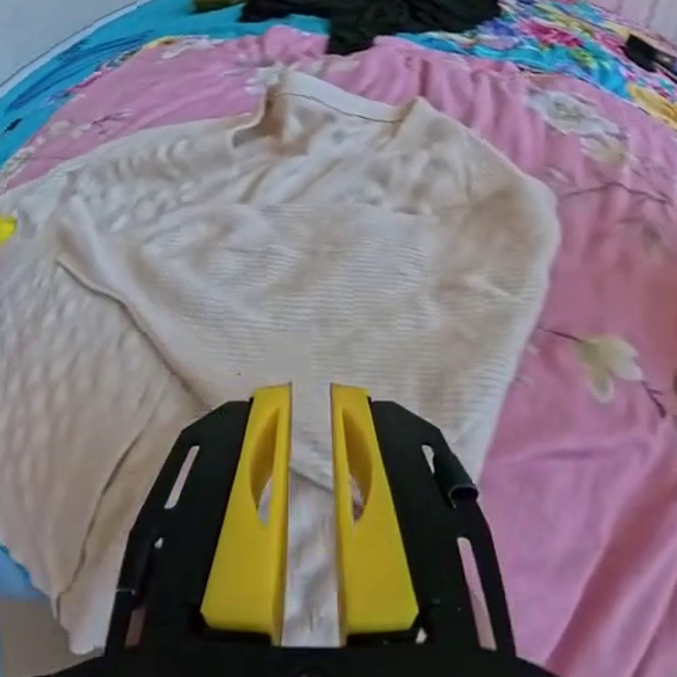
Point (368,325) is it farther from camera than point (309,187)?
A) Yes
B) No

B) No

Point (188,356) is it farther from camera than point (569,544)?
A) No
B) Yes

B) Yes

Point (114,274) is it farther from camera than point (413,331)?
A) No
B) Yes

B) Yes

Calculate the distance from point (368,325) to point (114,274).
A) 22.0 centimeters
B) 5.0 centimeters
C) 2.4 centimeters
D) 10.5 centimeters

A) 22.0 centimeters

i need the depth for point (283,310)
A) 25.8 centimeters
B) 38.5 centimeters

A) 25.8 centimeters

